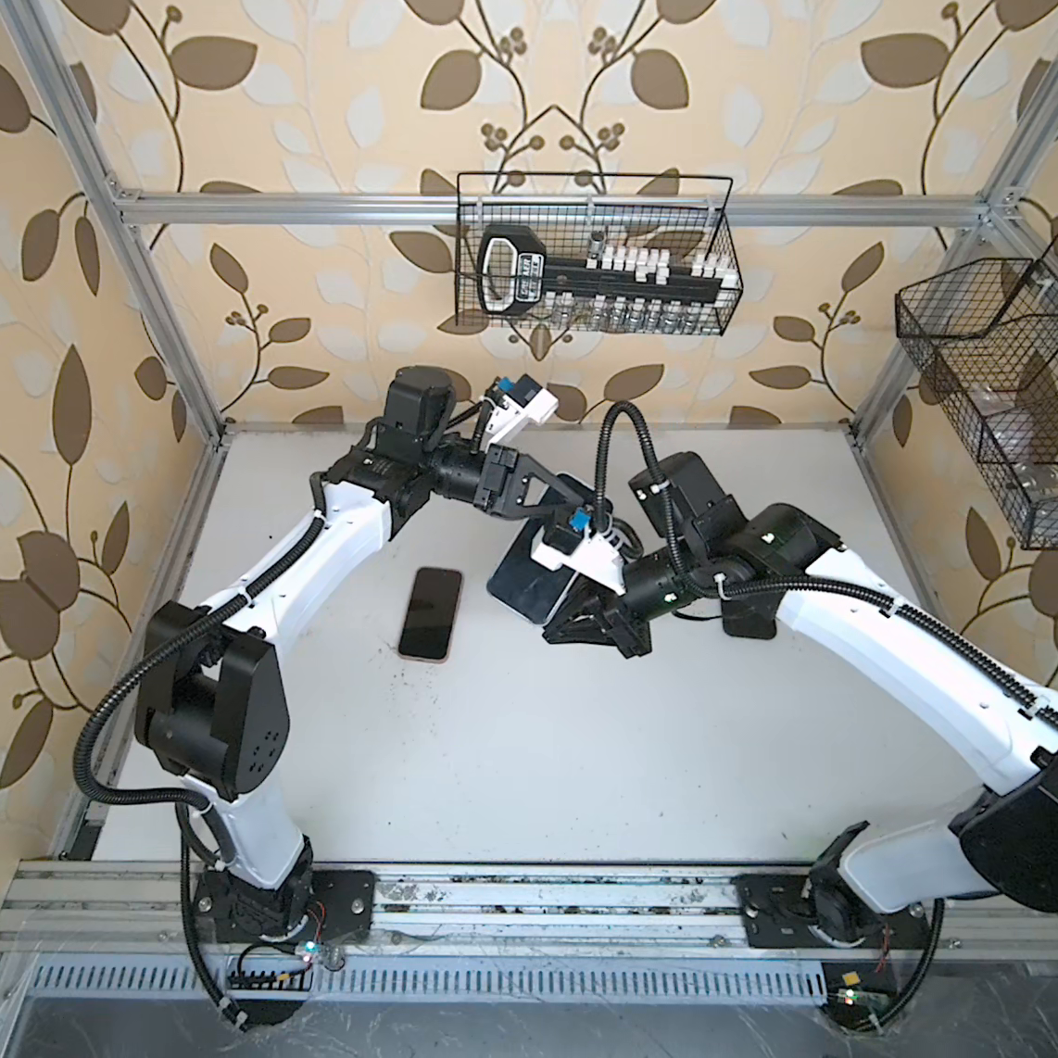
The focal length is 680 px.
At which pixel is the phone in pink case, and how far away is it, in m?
(429, 624), 0.969 m
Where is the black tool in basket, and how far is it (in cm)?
(516, 276), 85.3 cm
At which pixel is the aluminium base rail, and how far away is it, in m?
(360, 930), 0.739 m
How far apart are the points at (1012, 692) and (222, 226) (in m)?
1.035
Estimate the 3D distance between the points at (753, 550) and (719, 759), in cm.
45.7
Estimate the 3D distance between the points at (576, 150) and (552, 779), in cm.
80.5
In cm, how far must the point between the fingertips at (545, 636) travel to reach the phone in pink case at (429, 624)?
31.3
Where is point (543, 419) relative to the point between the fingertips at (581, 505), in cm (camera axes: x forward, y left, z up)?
1.7, 3.7, 8.9
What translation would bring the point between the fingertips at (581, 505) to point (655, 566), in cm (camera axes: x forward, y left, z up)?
-6.9, -5.9, -5.5
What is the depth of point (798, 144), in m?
0.878
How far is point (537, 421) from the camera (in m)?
0.704
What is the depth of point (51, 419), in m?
0.832
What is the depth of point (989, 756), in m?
0.434
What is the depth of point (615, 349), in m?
1.136
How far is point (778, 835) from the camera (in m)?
0.804
